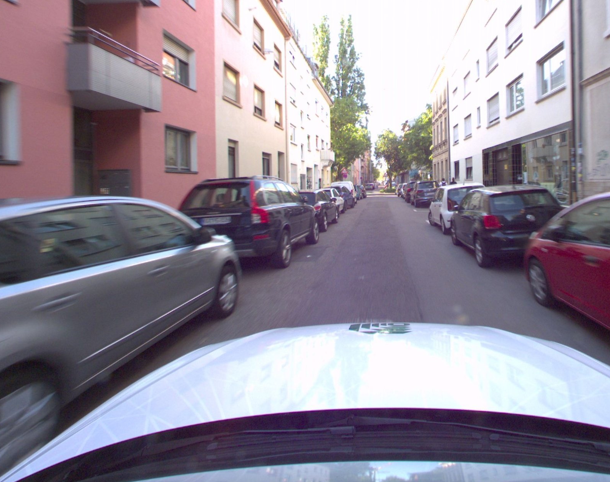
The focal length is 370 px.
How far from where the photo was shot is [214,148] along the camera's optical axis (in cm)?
1435

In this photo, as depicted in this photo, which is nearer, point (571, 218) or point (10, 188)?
point (571, 218)

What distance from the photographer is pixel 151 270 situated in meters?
3.43

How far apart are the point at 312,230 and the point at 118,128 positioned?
5.67 metres

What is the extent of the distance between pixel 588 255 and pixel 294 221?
18.5ft

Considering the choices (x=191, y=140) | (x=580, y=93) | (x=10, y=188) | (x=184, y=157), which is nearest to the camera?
(x=10, y=188)

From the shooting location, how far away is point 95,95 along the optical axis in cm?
877

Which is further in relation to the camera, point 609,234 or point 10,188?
point 10,188

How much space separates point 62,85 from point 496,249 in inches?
345

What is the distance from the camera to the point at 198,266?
419 cm

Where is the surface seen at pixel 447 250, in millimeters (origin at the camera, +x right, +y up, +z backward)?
(3203, -222, -8014)

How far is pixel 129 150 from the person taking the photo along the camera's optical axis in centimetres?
1044

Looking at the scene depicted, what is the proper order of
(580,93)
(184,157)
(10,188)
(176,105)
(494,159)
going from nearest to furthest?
(10,188) < (580,93) < (176,105) < (184,157) < (494,159)

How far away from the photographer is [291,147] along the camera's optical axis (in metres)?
25.4

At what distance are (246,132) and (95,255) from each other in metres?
14.9

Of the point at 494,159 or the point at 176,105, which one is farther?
the point at 494,159

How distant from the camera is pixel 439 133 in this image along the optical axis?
33.6 meters

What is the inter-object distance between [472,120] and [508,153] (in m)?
6.25

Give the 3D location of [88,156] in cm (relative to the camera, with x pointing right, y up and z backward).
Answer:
(-535, 221, -1049)

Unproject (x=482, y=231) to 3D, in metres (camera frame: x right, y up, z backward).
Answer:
(3.21, 0.15, -6.31)

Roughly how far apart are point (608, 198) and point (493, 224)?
10.1 ft

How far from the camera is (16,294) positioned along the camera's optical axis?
93.4 inches

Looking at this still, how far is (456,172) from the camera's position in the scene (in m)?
27.1
